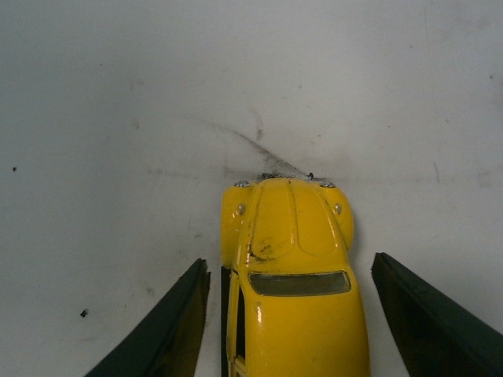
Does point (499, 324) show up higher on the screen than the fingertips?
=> no
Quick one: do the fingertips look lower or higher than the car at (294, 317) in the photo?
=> higher
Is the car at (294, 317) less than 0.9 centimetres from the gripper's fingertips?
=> no
